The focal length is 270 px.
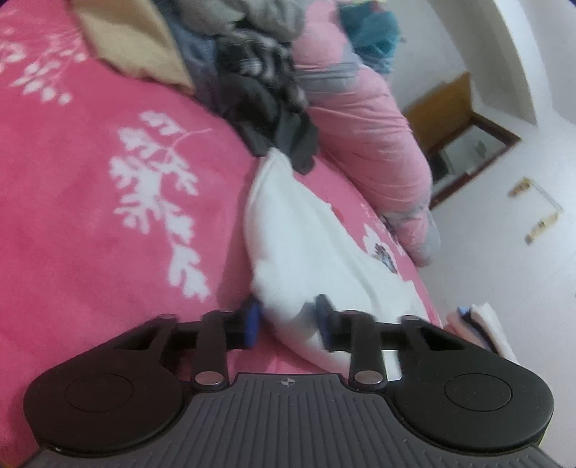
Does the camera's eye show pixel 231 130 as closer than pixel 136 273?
No

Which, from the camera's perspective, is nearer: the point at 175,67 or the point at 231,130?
the point at 175,67

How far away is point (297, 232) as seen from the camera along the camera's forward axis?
20.8 centimetres

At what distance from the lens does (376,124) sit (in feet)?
2.09

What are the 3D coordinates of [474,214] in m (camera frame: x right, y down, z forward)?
(1.466, -0.184, 1.763)

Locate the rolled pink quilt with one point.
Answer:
(364,136)

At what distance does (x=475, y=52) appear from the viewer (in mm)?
1761

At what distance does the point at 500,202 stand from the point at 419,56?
154.2 cm

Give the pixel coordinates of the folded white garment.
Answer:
(306, 245)

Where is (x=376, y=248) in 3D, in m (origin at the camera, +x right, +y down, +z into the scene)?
(0.207, 0.027, 0.620)

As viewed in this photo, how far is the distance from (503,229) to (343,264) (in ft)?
6.47

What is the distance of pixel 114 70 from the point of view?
17.8cm

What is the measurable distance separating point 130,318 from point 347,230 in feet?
1.52

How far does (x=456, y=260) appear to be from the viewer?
1.70 meters

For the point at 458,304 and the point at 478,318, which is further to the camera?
the point at 458,304

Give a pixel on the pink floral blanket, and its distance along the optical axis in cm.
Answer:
[90, 215], 9.8 cm

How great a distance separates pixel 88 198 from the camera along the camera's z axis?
0.10 m

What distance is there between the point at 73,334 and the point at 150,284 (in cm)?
4.5

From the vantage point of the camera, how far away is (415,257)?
46.01 inches

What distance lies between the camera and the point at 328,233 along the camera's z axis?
0.25 metres
